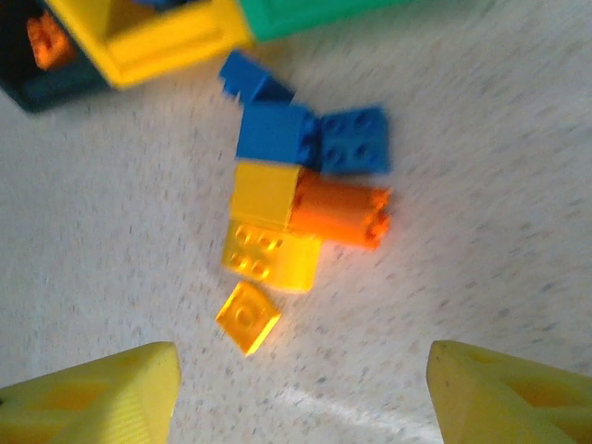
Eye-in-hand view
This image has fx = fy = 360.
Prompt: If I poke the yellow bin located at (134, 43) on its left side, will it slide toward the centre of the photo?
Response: yes

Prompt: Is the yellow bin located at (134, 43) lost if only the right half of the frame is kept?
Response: yes

